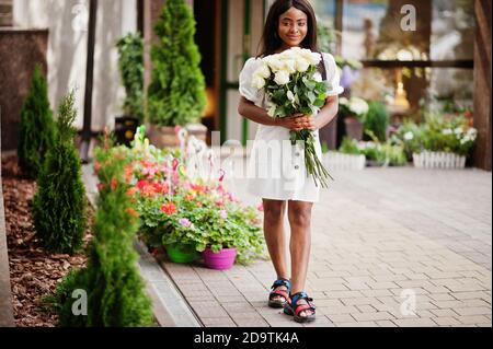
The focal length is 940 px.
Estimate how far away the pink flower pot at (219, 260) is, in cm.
706.6
